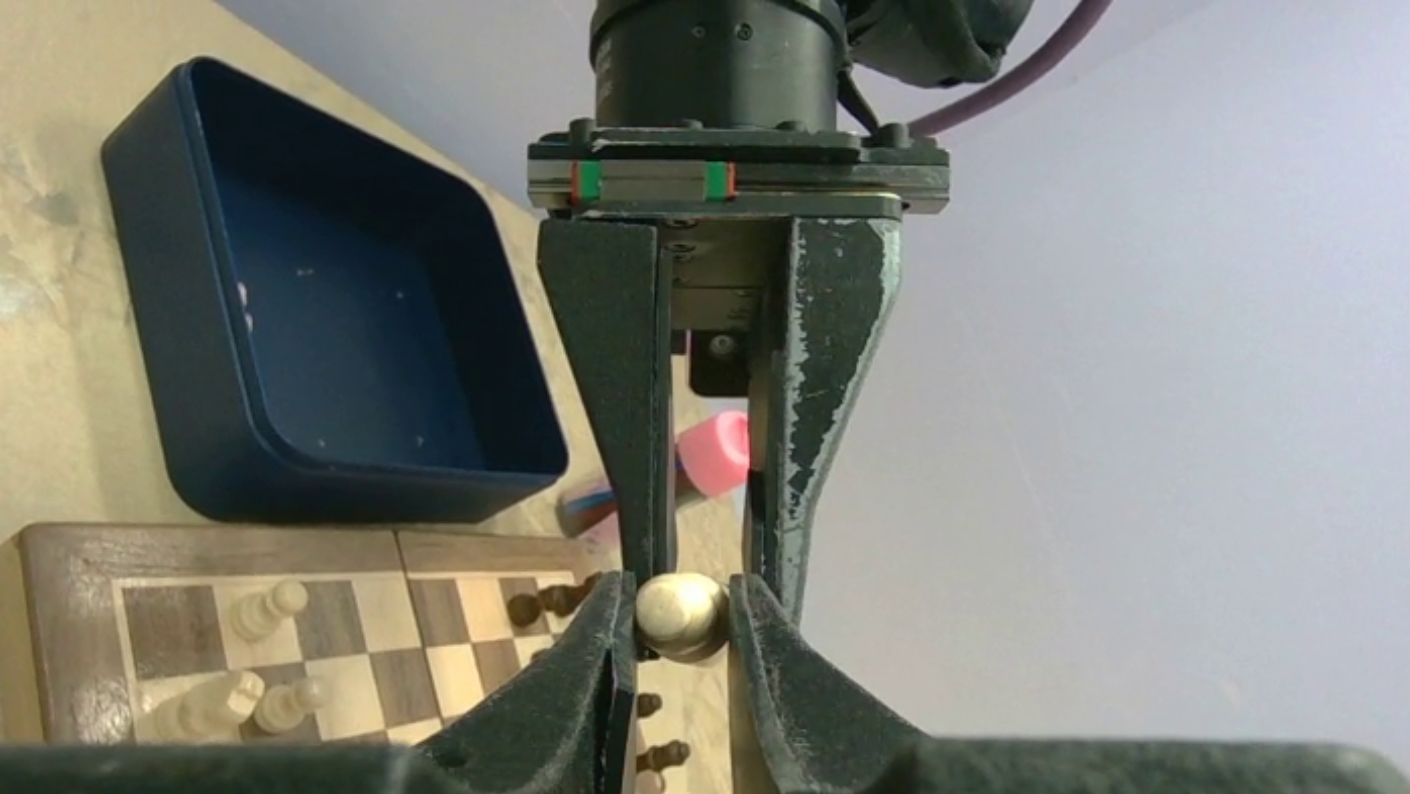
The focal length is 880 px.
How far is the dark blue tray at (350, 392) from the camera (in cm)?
40.1
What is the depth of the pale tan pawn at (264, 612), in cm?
31.9
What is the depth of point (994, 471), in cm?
69.3
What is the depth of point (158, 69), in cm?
40.8
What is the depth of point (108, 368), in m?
0.33
